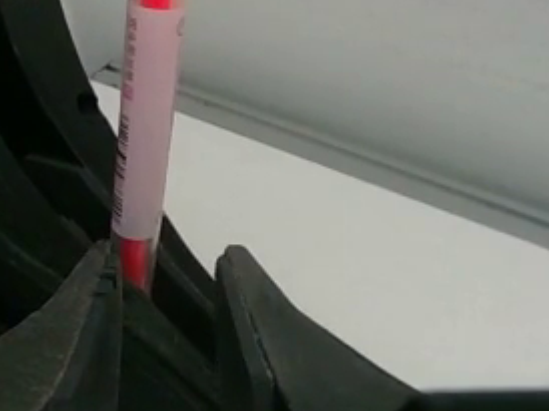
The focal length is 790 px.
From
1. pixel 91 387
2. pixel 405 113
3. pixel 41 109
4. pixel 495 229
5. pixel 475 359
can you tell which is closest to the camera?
pixel 91 387

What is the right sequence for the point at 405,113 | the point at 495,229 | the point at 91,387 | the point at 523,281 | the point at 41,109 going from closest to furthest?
the point at 91,387, the point at 41,109, the point at 523,281, the point at 495,229, the point at 405,113

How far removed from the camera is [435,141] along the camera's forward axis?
2.415ft

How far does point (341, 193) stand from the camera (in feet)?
2.27

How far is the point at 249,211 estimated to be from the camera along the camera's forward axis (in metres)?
0.69

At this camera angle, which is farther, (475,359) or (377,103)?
(377,103)

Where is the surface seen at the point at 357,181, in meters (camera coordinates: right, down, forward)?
(0.071, -0.022, 0.706)

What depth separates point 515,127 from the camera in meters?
0.68

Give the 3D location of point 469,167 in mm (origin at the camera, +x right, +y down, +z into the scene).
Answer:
(173, -35, 731)

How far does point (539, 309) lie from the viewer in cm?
59.5

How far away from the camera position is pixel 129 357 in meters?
0.16

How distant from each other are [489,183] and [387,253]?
0.15 meters

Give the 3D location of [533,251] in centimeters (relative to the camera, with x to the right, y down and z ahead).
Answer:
(19.6, 3.4, 63.3)

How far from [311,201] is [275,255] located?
2.70 inches

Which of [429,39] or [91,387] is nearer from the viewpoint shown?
[91,387]

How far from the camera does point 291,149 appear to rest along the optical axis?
30.12 inches

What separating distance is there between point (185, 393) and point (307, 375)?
0.254 ft

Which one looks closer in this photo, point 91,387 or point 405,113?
point 91,387

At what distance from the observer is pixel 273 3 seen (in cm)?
74.6

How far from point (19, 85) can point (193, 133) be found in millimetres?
611

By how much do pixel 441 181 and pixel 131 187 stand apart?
608 millimetres

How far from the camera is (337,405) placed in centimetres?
7.7

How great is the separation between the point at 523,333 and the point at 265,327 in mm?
513
